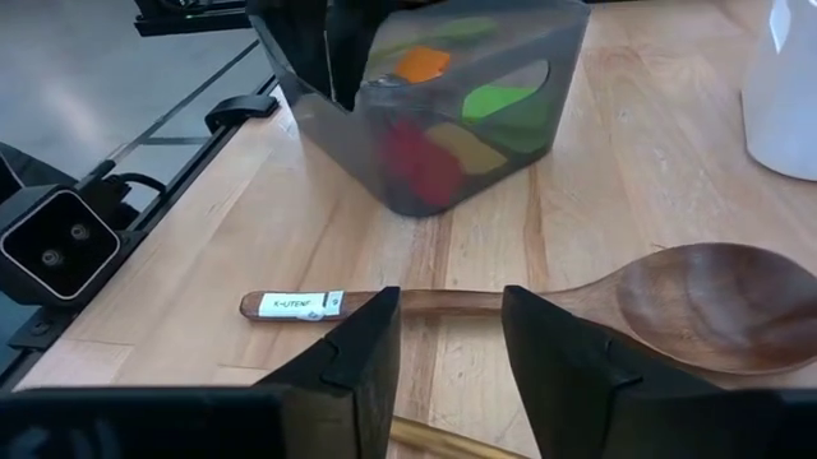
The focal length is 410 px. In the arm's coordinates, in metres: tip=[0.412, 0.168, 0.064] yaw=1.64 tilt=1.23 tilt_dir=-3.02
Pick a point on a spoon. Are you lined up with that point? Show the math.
Spoon: at (712, 301)
Where the gripper would land if lowered vertically: (467, 415)
Error right in the picture ≈ 0.092 m
Error up in the picture ≈ 0.023 m
Picture right, in the arm's axes = (cos(yaw), sin(yaw)) = (cos(1.64), sin(1.64)) = (-0.069, 0.998)
Picture up, in the arm's axes = (-sin(yaw), cos(yaw)) = (-0.998, -0.069)
Move = error right × picture right + error up × picture up = 0.092 × (-0.069, 0.998) + 0.023 × (-0.998, -0.069) = (-0.029, 0.090) m
Target = tip + move = (0.412, 0.168) + (-0.029, 0.090) = (0.383, 0.258) m
Distance to move = √((-0.029)² + 0.090²) = 0.095 m
Lined up (within 0.02 m)? 0.095 ≥ 0.02, so no
